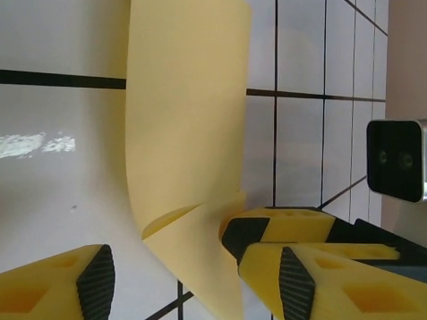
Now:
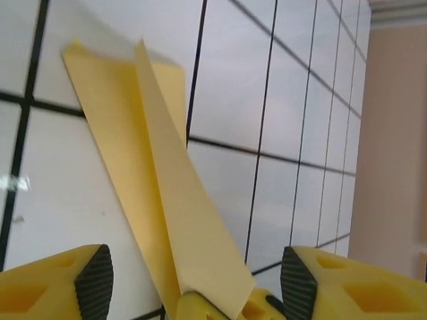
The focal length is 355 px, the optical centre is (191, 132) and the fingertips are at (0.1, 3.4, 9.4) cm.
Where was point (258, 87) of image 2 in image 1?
[267, 17]
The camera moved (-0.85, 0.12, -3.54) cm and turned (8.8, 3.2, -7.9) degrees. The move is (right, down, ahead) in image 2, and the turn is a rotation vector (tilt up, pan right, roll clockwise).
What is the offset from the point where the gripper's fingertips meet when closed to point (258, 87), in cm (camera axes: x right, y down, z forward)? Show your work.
Match in image 1: (267, 17)
Lens distortion: small
With the camera's turn undone = (267, 17) rotated by (-8.8, -3.2, 7.9) degrees = (255, 85)
Disparity in x = 255 - 258 = -3 px, too small to triangulate
Estimated depth: about 28.3 cm
Right of the camera = (x - centre x) * depth / focal length = (258 - 191) * 28.3 / 355 = 5.3 cm
Down from the camera = (y - centre y) * depth / focal length = (87 - 132) * 28.3 / 355 = -3.6 cm
From the fingertips = (right, down, depth) - fingertips = (5.3, -3.6, 28.3) - (0.1, 3.4, 9.4) = (5.2, -7.0, 18.9) cm
Between the fingers? no
